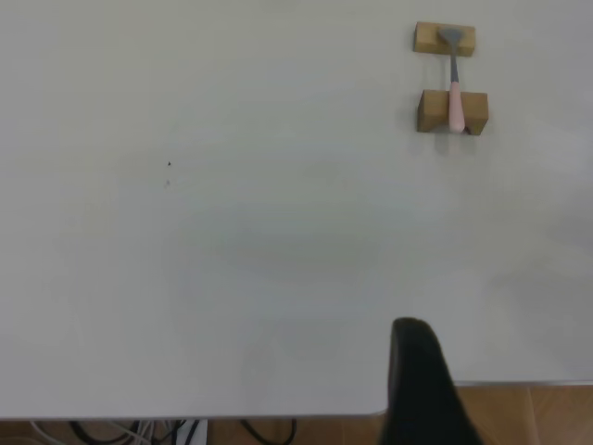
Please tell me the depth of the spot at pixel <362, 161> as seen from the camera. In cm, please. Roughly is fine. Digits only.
54
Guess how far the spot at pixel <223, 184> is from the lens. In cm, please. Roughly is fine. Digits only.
53
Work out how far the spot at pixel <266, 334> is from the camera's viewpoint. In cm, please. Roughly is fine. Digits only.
47
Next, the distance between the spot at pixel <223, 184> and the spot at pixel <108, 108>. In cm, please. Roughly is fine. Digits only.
15
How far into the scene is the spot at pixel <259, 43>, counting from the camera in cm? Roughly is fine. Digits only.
61
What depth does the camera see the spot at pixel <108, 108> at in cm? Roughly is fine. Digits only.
57
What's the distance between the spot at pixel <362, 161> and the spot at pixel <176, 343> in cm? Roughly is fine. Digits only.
24
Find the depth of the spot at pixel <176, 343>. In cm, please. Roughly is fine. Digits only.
47
